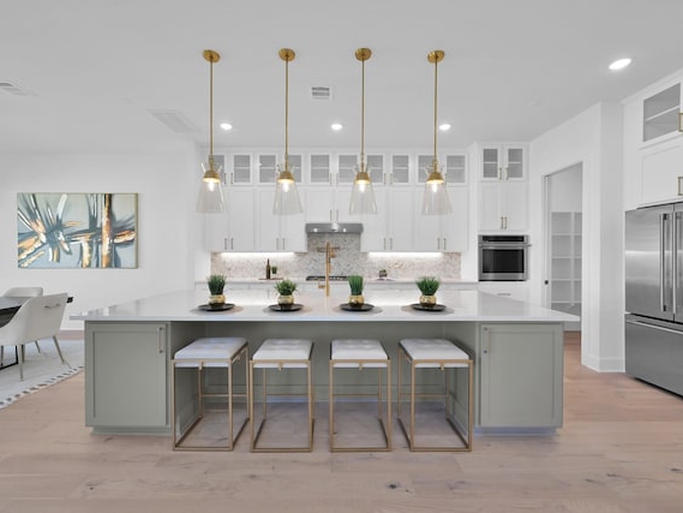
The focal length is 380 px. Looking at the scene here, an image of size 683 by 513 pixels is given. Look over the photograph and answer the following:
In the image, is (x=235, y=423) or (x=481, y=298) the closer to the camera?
(x=235, y=423)

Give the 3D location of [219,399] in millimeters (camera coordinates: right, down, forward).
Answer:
(-1015, 1180, 3078)

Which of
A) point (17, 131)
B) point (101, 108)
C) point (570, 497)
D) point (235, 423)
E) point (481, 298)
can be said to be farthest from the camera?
point (17, 131)

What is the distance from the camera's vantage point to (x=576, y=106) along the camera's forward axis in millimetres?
4124

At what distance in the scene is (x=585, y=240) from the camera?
4316 mm

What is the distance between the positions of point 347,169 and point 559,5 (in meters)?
3.34

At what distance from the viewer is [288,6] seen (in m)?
2.39

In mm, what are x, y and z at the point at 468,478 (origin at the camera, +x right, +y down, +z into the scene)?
(714, 1250, 2146)

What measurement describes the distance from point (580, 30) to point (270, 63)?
2290 millimetres

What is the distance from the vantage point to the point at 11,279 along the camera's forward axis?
564 centimetres

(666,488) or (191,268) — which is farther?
(191,268)

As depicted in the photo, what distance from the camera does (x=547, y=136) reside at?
4.95m

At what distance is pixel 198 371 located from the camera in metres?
2.89

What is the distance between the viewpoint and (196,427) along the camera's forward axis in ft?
8.88

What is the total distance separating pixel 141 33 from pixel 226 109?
4.57ft

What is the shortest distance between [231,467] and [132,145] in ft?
15.9

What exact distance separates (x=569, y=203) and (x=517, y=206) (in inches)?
48.7

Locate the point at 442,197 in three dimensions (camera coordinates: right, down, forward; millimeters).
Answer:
(730, -429, 2763)

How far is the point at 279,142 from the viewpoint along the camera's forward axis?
519 cm

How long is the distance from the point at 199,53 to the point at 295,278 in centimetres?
336

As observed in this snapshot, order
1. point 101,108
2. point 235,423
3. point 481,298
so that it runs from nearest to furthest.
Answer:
point 235,423 < point 481,298 < point 101,108

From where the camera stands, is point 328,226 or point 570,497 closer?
point 570,497

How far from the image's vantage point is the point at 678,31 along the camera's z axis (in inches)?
109
